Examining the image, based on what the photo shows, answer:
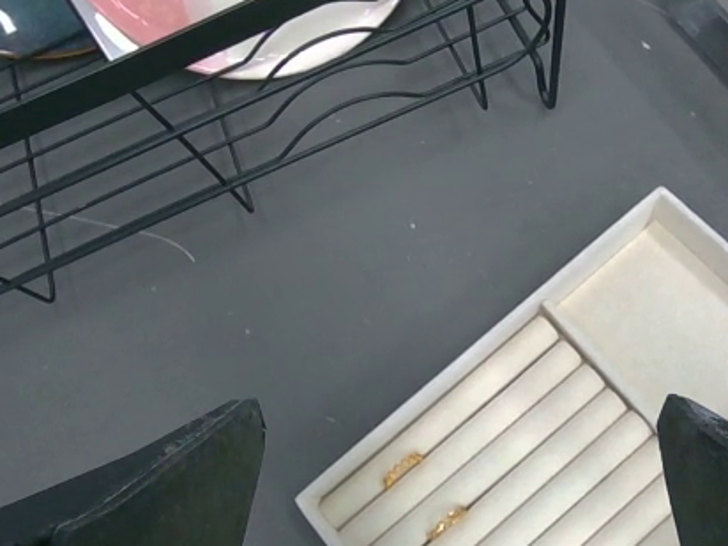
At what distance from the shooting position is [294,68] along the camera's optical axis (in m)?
0.425

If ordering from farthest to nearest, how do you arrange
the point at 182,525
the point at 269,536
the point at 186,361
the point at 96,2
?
the point at 96,2 → the point at 186,361 → the point at 269,536 → the point at 182,525

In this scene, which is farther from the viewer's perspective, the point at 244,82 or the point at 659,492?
the point at 244,82

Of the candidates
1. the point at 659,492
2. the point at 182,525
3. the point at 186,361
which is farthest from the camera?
the point at 186,361

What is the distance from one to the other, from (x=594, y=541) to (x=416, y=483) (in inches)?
3.28

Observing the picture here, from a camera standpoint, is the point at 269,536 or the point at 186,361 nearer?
the point at 269,536

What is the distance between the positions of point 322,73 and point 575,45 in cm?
14.9

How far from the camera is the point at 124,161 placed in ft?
1.435

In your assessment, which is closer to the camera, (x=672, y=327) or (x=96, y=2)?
(x=672, y=327)

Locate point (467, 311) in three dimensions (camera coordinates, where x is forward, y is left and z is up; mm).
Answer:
(351, -53, -20)

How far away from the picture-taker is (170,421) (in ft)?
1.211

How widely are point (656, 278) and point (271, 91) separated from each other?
0.235 meters

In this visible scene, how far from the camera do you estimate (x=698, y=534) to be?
0.115 m

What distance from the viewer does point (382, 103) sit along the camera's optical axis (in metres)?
0.412

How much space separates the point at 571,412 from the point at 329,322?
134mm

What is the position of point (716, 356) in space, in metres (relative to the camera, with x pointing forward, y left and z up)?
(0.307, -0.167, -0.039)

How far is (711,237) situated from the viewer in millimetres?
306

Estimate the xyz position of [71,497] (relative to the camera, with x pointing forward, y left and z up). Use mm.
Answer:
(95, 39, -30)

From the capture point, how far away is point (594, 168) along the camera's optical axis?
1.194 feet

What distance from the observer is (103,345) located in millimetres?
397

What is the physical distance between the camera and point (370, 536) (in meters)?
0.306

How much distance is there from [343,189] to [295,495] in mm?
168

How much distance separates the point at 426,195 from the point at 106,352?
0.195m
